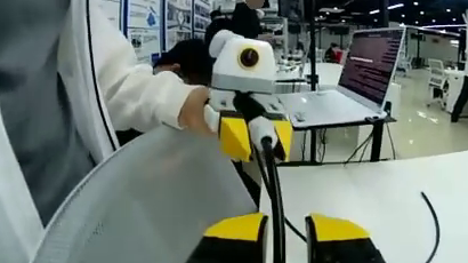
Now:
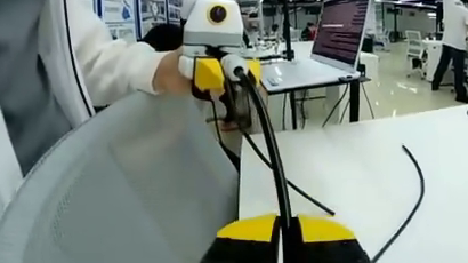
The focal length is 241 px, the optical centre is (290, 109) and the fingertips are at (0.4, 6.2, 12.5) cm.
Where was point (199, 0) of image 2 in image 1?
[229, 39]
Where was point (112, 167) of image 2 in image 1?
[134, 206]
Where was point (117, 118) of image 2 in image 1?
[140, 155]
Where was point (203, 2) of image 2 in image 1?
[234, 43]
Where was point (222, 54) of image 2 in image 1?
[250, 108]
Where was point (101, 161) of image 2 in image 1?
[122, 201]
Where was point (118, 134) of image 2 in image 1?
[140, 171]
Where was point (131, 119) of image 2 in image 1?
[155, 156]
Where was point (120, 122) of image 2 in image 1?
[143, 160]
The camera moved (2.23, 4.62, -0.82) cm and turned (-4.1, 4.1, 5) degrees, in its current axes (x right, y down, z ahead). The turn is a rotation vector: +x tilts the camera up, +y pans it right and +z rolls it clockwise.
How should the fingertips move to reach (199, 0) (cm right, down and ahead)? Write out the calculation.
Same point in image 1: (229, 39)
Lens distortion: too large to triangulate
Depth by eye ≈ 26.0 cm
Right of the camera ≈ -11.2 cm
Down from the camera ≈ -13.3 cm
From the fingertips = (right, down, depth) − fingertips = (-11.2, -13.3, 26.0) − (0.4, 6.2, 12.5) = (-11.6, -19.5, 13.5) cm
Between the fingers? no
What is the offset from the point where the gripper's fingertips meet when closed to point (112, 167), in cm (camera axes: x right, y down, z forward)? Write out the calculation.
Same point in image 1: (134, 206)
Lens distortion: too large to triangulate
Depth by eye ≈ 21.2 cm
Right of the camera ≈ -20.1 cm
Down from the camera ≈ 6.6 cm
From the fingertips = (right, down, depth) − fingertips = (-20.1, 6.6, 21.2) − (0.4, 6.2, 12.5) = (-20.5, 0.4, 8.7) cm
Between the fingers? no
